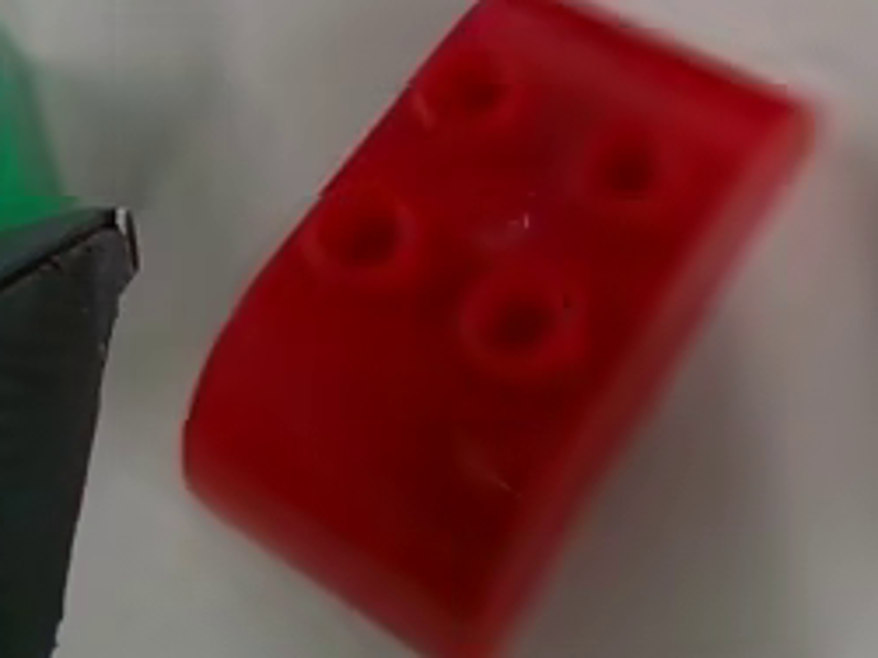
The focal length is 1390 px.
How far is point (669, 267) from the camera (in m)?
0.114
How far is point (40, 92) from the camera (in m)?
0.156
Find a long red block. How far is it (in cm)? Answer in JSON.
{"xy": [442, 358], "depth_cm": 11.1}
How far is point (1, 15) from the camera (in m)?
0.164
